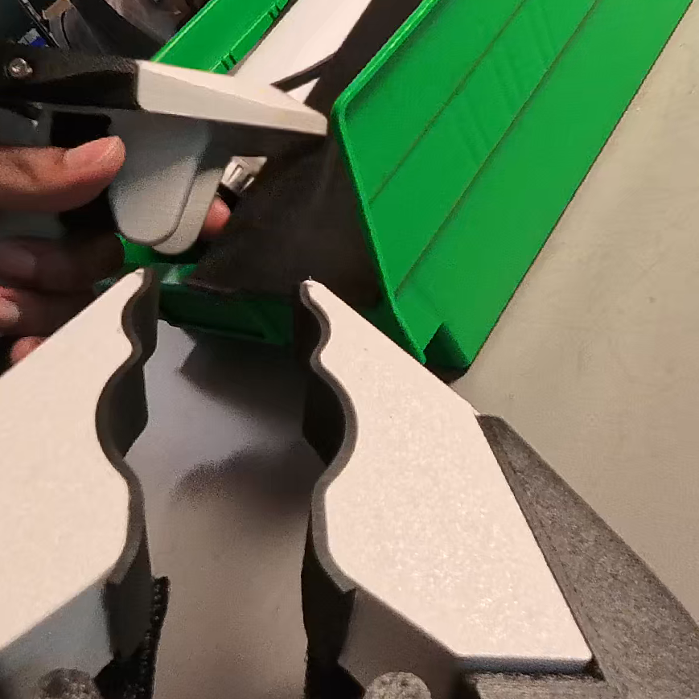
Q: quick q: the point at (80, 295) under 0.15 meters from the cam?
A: nope
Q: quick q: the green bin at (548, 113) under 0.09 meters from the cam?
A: nope
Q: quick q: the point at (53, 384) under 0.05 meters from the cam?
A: nope
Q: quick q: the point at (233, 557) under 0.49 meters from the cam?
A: yep
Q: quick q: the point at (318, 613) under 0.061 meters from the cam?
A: nope
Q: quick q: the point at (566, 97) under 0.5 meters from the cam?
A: yep
